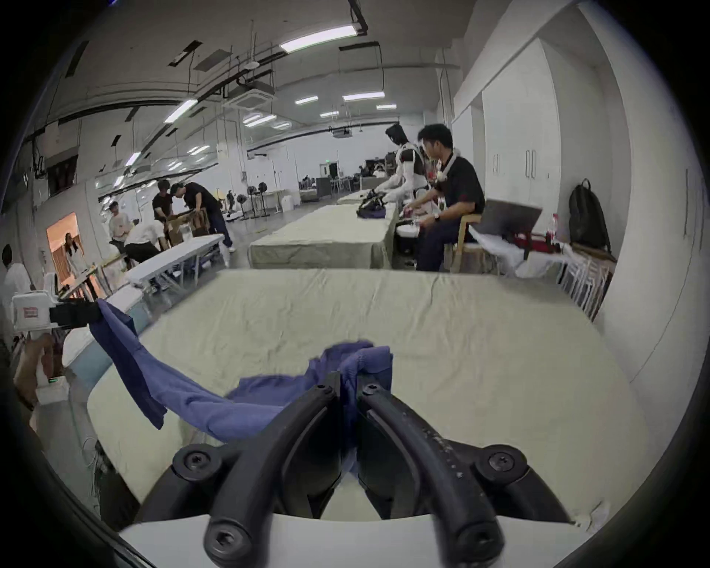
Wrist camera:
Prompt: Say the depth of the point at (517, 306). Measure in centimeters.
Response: 65.2 centimeters

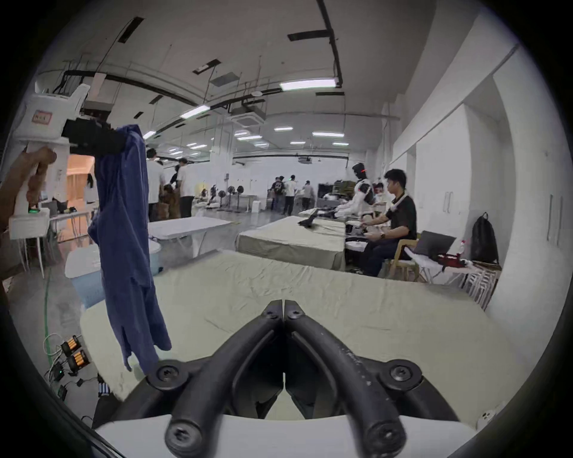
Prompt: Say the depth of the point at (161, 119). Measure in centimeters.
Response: 508.6 centimeters

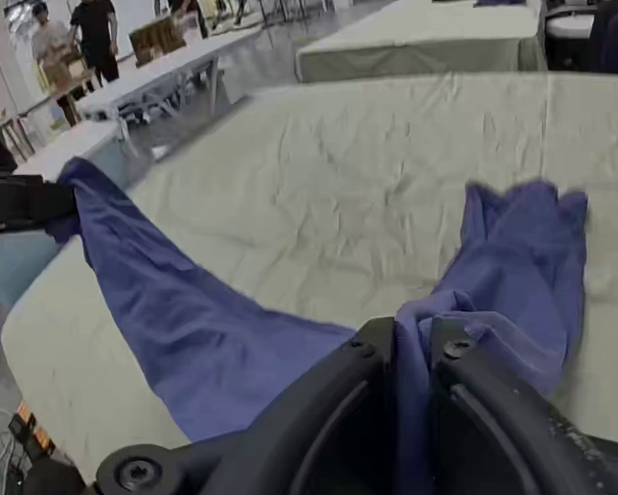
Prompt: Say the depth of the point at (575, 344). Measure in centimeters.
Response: 31.2 centimeters

